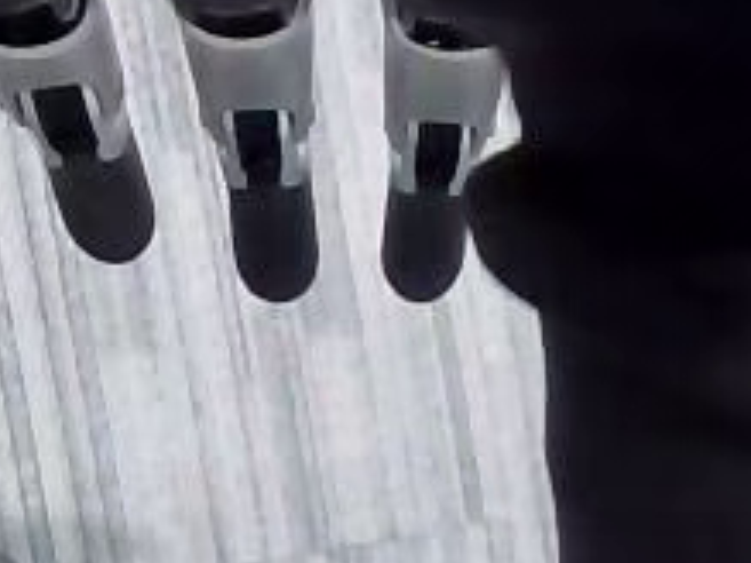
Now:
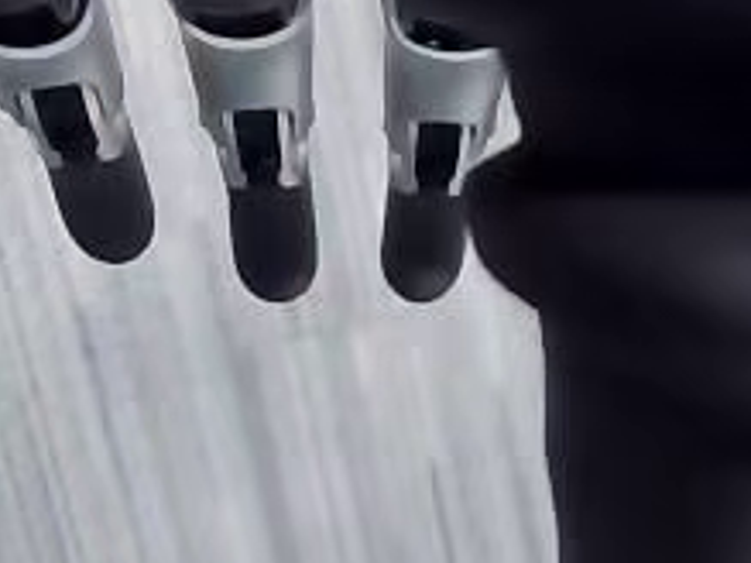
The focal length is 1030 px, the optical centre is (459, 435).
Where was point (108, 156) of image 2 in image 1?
on the gripper
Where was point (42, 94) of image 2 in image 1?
on the gripper
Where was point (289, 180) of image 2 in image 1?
on the gripper
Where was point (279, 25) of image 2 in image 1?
on the gripper
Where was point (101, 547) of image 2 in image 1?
out of view
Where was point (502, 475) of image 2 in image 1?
out of view
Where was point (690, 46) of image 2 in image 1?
on the gripper
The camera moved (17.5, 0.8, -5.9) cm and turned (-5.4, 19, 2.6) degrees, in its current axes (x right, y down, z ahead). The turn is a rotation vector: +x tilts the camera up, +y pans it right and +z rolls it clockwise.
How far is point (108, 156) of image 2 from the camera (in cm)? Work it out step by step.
Match in image 1: it moves with the camera, so can't triangulate
Estimated depth ≈ 13.9 cm
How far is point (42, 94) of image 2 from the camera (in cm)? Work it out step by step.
Match in image 1: it moves with the camera, so can't triangulate
Estimated depth ≈ 12.4 cm
